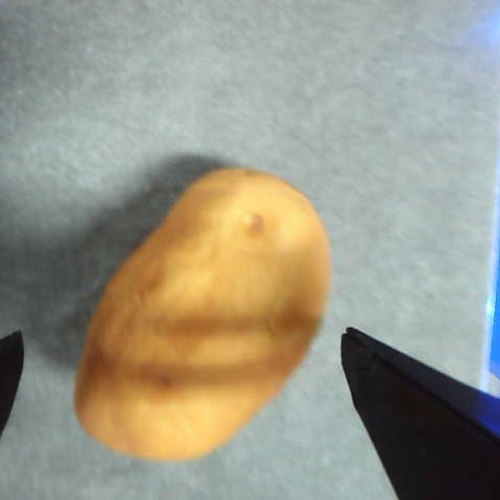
Edge to edge, the potato at column 207, row 314 spans 5.7 cm.
Along its longest axis, the potato at column 207, row 314 measures 9.3 cm.
